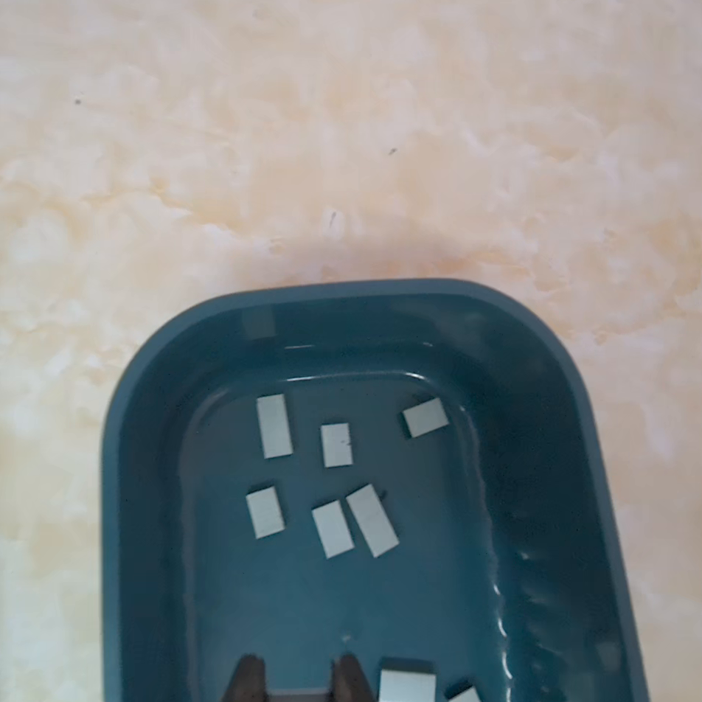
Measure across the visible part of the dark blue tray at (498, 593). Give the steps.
Real size ≈ 16.3 cm
Opposite edges: (103, 568), (620, 558)
Size in the image = √((620 - 103)² + (568 - 558)²) = 517 px
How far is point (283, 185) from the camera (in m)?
0.247
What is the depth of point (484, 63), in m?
0.269
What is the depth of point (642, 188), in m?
0.265
